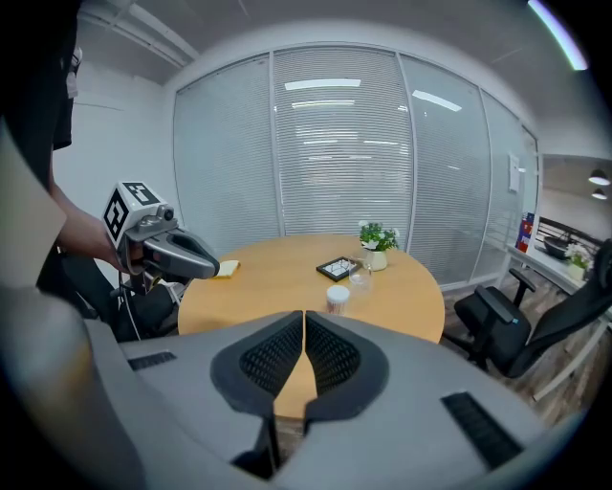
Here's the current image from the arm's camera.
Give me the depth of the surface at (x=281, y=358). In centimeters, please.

Around 7 cm

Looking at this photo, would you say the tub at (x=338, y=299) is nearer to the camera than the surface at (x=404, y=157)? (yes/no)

Yes

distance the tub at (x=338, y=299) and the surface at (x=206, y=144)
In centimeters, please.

Around 160 cm

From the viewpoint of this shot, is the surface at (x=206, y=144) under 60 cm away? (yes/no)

No

